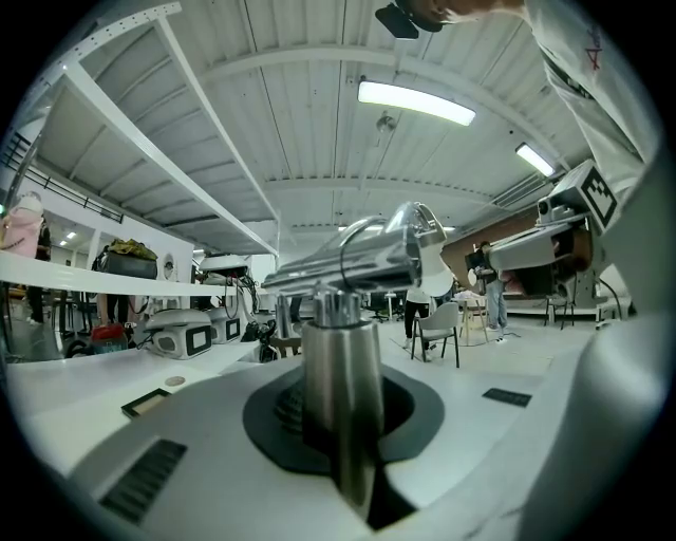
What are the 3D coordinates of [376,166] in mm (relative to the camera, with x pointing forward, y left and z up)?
(2219, -637, 1606)

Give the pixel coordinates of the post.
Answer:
[343,359]

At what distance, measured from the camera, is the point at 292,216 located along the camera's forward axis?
12.318 ft

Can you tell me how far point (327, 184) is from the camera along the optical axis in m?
2.445

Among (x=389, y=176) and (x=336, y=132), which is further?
(x=389, y=176)

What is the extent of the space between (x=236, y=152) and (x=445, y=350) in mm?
3116

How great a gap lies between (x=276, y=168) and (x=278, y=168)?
1.28 inches

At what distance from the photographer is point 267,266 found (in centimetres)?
511.1

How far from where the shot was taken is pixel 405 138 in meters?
1.649

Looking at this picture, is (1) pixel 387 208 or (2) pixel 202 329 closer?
(2) pixel 202 329

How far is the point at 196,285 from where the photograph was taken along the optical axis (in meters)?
0.556

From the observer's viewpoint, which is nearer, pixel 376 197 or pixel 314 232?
pixel 376 197

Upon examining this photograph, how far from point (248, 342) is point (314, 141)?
2320 mm

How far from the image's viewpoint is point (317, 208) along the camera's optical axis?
3477 millimetres

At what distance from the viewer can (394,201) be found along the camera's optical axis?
10.538 ft

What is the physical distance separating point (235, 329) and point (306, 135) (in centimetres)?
221.9

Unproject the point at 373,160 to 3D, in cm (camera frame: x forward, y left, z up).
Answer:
(207.5, -55.6, 161.4)

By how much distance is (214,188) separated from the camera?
3.437 feet
